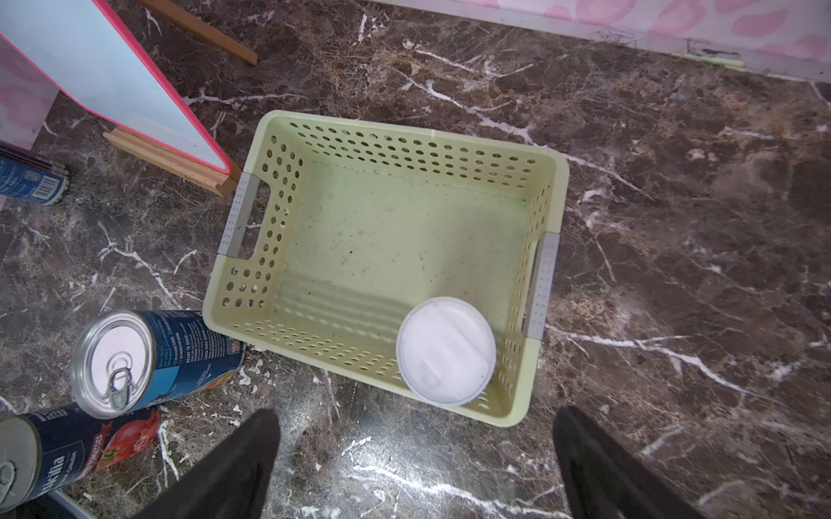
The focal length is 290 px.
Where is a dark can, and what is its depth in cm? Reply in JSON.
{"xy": [148, 357], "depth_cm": 24.8}
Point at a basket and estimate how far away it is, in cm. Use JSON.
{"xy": [408, 215], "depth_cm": 33.9}
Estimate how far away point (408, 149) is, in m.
0.287
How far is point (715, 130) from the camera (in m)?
0.298
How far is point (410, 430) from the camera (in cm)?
30.7
